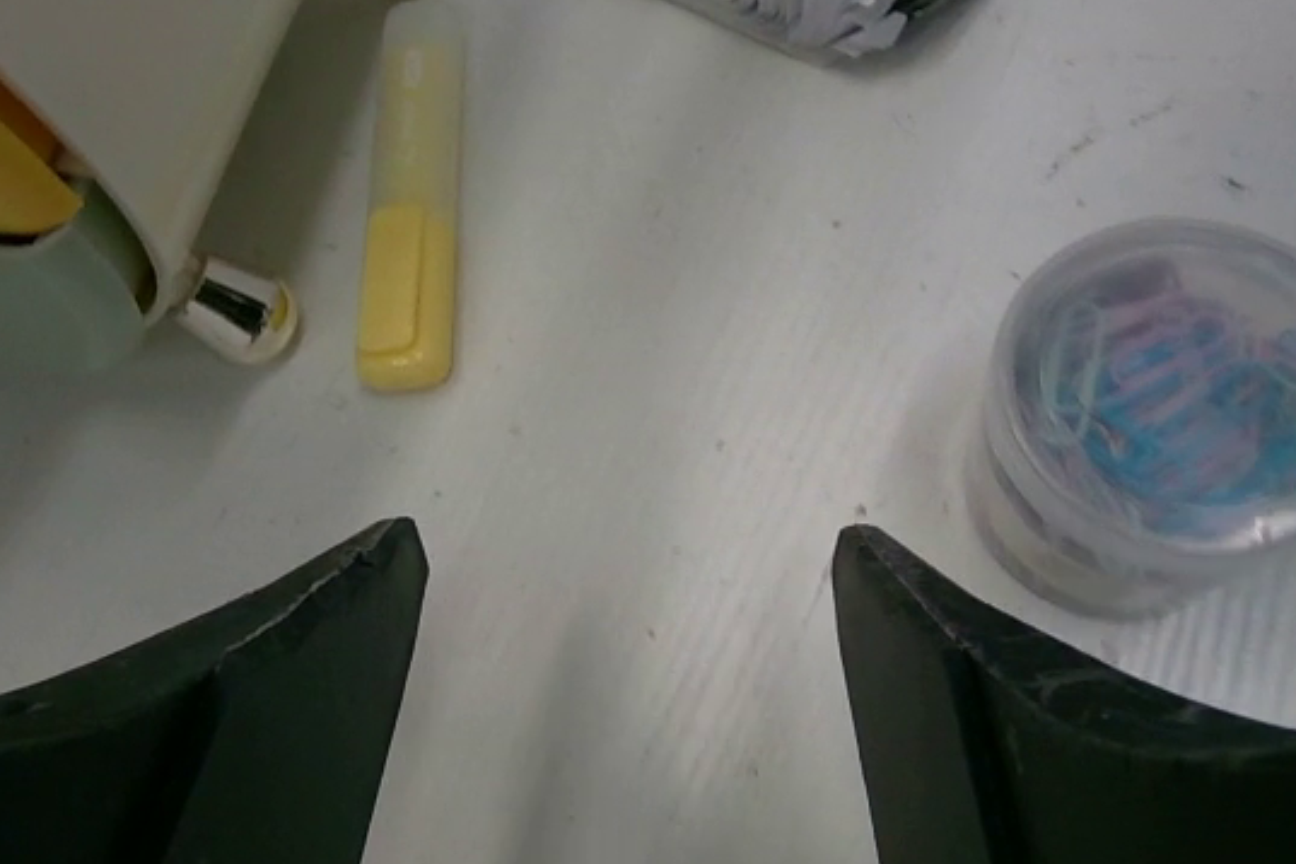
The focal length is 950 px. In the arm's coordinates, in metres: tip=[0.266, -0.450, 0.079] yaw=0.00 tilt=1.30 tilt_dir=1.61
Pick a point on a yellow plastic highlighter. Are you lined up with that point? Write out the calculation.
Yellow plastic highlighter: at (411, 213)
Going straight down, the gripper lands at: (683, 628)
Error right in the image ≈ -0.065 m
Error up in the image ≈ 0.103 m
Image right, in the arm's axes = (cos(yaw), sin(yaw)) = (cos(0.00), sin(0.00)) = (1.000, 0.000)
Image up, in the arm's axes = (-sin(yaw), cos(yaw)) = (0.000, 1.000)
Move = error right × image right + error up × image up = -0.065 × (1.000, 0.000) + 0.103 × (0.000, 1.000) = (-0.065, 0.103) m
New position = tip + move = (0.266, -0.450) + (-0.065, 0.103) = (0.201, -0.347) m
Length of the move = √((-0.065)² + 0.103²) = 0.122 m
Lined up (within 0.02 m)? 0.122 ≥ 0.02, so no
